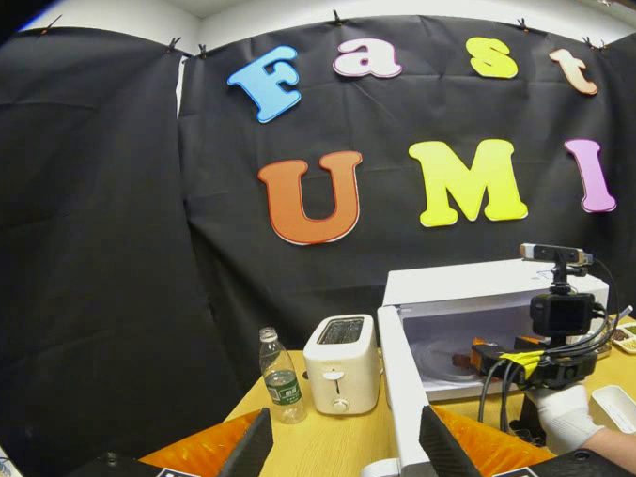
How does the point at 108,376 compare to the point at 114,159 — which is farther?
the point at 114,159

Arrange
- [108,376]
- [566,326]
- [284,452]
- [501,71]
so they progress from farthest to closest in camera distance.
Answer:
[501,71], [108,376], [284,452], [566,326]

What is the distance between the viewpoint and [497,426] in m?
0.322

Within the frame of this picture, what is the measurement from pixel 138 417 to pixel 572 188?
153.9 cm

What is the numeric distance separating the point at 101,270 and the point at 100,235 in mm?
103

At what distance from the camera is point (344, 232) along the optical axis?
2.761ft

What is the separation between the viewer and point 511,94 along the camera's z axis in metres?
0.746

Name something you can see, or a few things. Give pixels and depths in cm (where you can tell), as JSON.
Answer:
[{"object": "white empty tray", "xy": [619, 407]}, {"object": "white microwave", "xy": [478, 284], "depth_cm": 45.5}, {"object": "white toaster", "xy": [343, 363], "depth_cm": 44.7}, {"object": "water bottle", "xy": [281, 376]}]

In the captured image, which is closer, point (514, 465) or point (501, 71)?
point (514, 465)

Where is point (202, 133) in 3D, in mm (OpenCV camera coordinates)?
(-369, -386, 854)

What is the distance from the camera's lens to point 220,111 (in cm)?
87.1

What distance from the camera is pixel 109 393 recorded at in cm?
56.6

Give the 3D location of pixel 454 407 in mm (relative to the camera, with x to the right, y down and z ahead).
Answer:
(236, 334, 407)

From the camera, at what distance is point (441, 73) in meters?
0.793

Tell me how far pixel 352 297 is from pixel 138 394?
712 mm

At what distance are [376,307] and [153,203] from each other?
720 mm

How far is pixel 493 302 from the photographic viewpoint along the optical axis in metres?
0.383

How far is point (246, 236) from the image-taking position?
854mm
